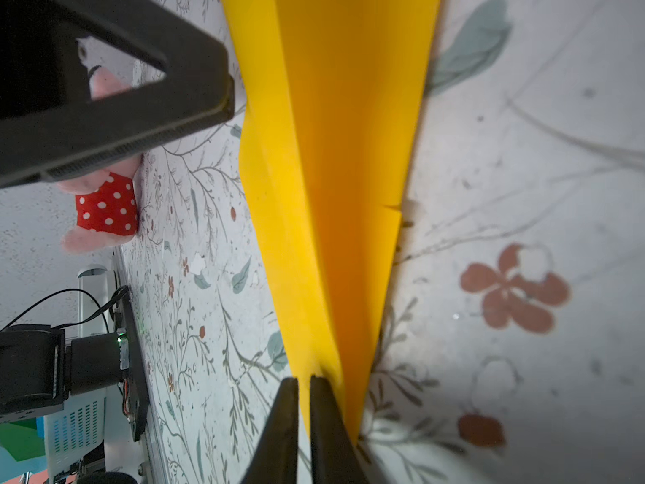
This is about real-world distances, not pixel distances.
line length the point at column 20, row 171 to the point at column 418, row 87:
9.4 cm
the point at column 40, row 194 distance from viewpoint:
47.4 cm
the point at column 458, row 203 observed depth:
6.6 cm
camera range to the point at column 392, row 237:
7.6 cm
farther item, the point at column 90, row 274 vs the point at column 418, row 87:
The point at column 90, row 274
